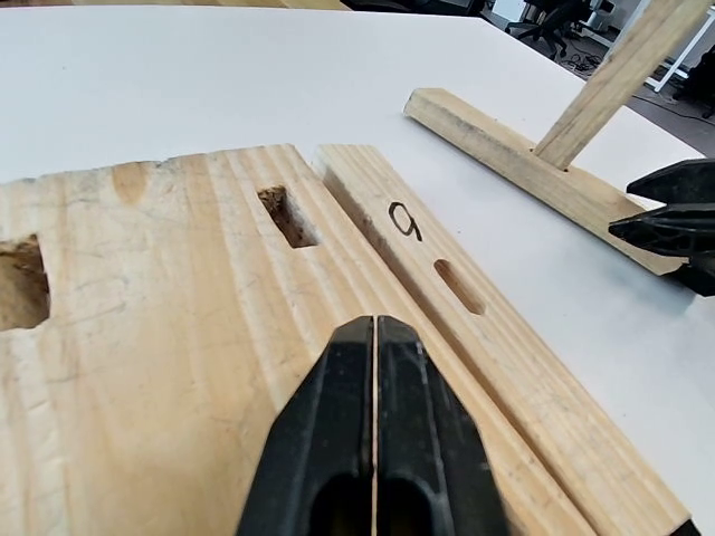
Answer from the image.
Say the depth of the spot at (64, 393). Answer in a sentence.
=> The spot at (64, 393) appears at a camera distance of 8.9 cm.
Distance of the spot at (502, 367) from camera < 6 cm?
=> no
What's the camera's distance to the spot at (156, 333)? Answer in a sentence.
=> The distance from the camera to the spot at (156, 333) comes out to 10.4 cm.
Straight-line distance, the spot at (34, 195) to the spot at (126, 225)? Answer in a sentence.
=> distance from the spot at (34, 195) to the spot at (126, 225) is roughly 3.6 cm
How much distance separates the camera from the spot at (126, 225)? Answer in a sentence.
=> The depth of the spot at (126, 225) is 12.5 cm.
